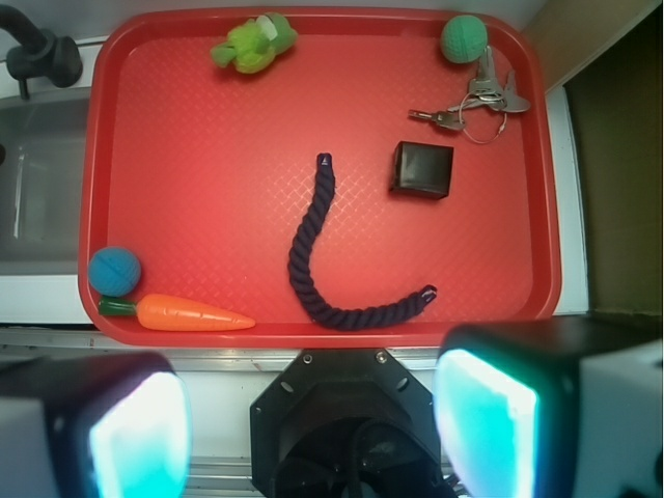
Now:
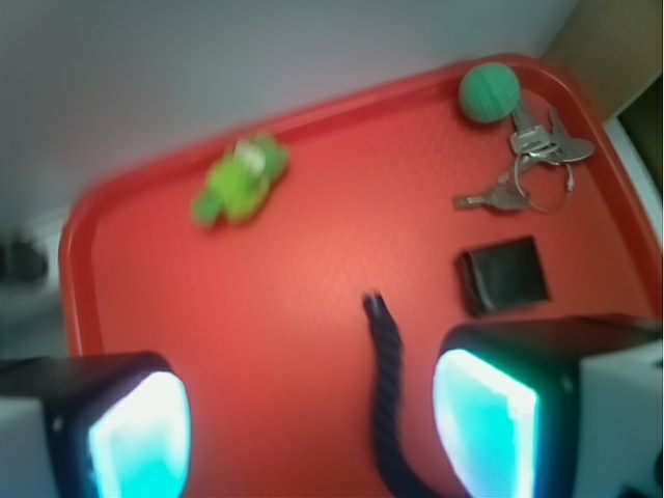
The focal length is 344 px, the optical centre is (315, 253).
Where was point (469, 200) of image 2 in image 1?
[420, 114]
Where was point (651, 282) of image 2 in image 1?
[536, 218]
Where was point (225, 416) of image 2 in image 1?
[191, 210]
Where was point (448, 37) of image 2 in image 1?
out of view
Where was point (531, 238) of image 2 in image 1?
[452, 148]
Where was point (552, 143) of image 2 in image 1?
[498, 94]
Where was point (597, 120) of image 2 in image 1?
[541, 88]
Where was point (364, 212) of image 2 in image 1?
[340, 98]
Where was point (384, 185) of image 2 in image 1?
[362, 83]
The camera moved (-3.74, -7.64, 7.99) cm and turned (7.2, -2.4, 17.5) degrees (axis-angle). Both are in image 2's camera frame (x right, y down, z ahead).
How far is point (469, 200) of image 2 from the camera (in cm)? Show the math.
Same point in image 1: (420, 114)
Lens distortion: small
With the camera's turn undone = (420, 114) rotated by (-7.2, 2.4, -17.5) degrees = (392, 134)
Disparity in x = 392 - 469 = -77 px
Pixels from centre = 392 - 315 = 77 px
Depth = (focal length * move right - pixels from centre * move ahead) / disparity = (344 * (-3.74) - 77 * 7.99) / (-77) = (-1286.56 - 615.23) / (-77) = -1901.79 / (-77) = 24.7 cm
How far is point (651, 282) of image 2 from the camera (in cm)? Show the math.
Same point in image 1: (536, 218)
Lens distortion: too large to triangulate
Depth by eye ~ 21.7 cm
